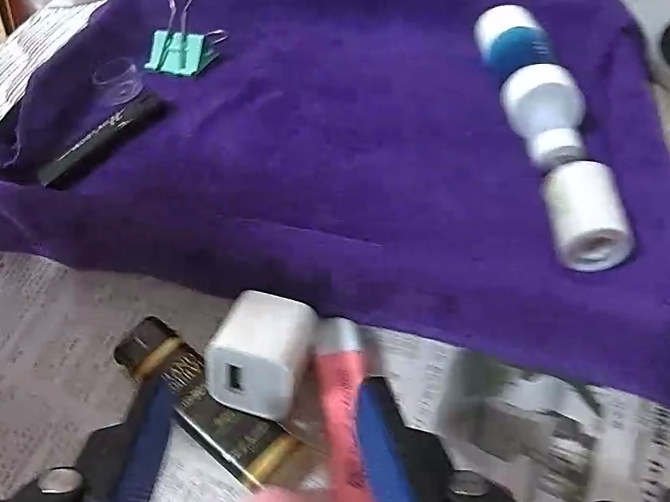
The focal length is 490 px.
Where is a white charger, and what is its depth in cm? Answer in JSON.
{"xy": [259, 358], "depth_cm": 13.8}
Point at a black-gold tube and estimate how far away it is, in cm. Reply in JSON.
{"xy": [231, 423], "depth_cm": 15.1}
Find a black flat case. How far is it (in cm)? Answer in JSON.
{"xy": [103, 140], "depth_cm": 24.4}
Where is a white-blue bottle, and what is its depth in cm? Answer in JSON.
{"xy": [546, 103], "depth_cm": 17.8}
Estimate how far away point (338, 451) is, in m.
0.139
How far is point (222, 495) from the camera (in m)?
0.146
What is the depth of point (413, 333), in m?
0.162
